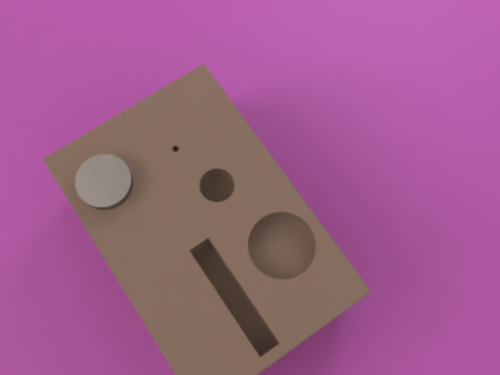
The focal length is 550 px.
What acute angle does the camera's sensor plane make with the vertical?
74°
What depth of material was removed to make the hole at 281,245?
1 centimeter
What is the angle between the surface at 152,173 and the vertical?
90°
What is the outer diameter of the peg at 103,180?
3 centimeters
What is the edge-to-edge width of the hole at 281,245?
4 centimeters
